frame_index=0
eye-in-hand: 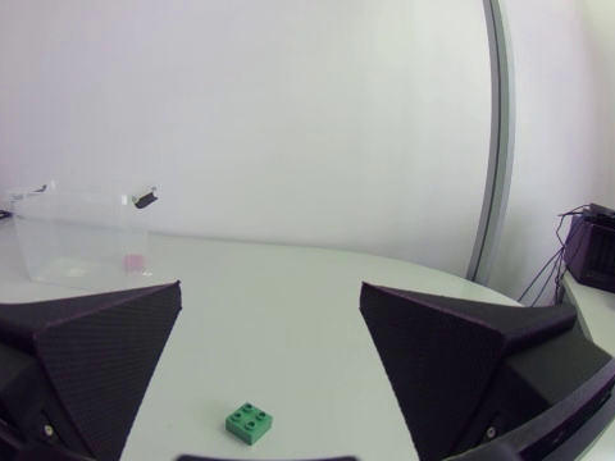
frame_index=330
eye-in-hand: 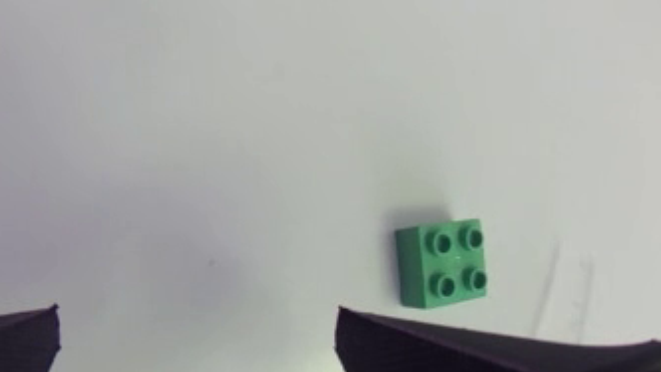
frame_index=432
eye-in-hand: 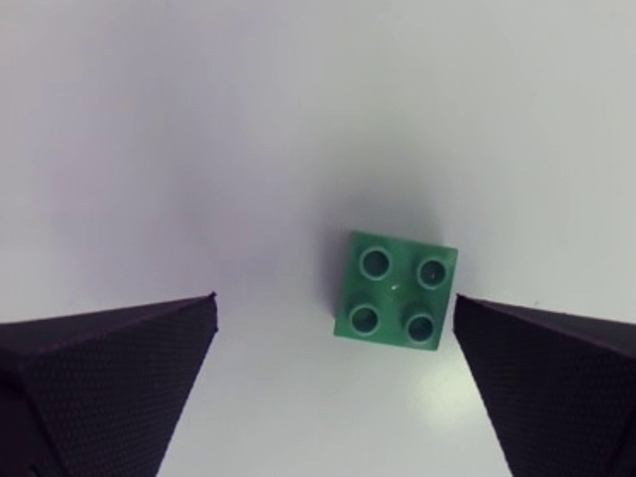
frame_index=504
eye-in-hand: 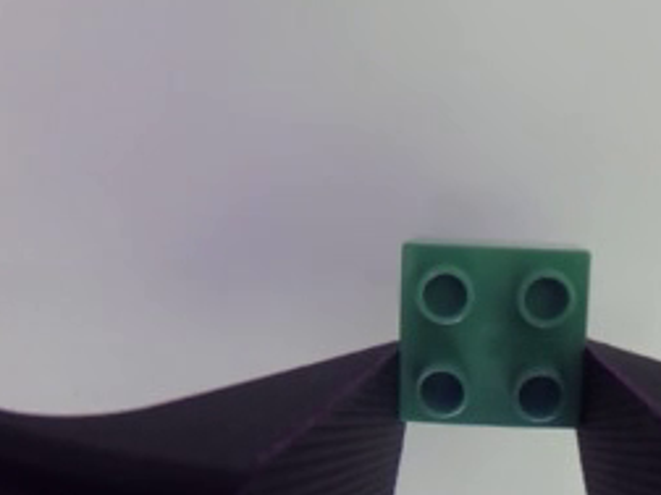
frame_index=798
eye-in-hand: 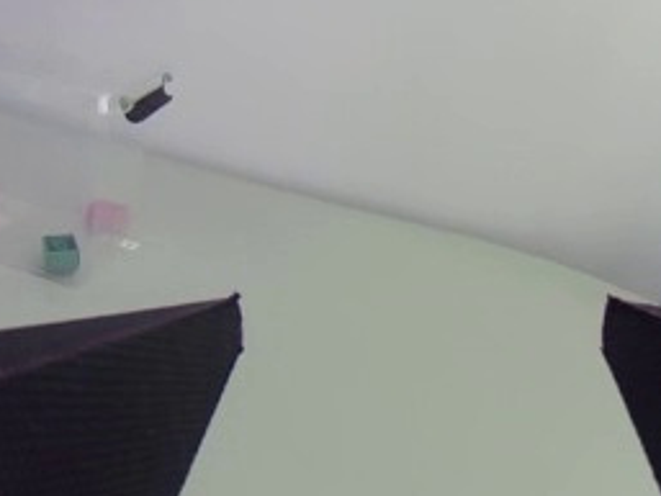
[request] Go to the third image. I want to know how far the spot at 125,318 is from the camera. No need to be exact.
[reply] Somewhere near 3 inches.
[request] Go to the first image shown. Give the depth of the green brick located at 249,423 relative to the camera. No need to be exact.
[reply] Estimated at 9 inches.
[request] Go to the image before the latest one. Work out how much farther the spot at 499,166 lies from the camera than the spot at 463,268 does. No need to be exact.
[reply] Just about 2 inches.
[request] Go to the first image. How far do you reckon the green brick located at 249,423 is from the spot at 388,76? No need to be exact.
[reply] Looks like 33 inches.
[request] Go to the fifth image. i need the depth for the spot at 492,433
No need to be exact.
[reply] It's roughly 17 inches from the lens.
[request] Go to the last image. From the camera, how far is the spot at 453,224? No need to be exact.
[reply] It's roughly 32 inches from the lens.
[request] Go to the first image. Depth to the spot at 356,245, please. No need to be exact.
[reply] Looks like 33 inches.
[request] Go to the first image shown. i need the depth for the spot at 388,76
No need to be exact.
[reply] Estimated at 29 inches.
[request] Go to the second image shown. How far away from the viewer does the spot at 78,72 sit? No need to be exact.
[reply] Depth: 6 inches.
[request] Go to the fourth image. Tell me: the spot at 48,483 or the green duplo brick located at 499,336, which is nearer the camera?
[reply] The spot at 48,483 is in front.
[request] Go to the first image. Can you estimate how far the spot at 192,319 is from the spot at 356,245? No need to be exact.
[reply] Estimated: 22 inches.
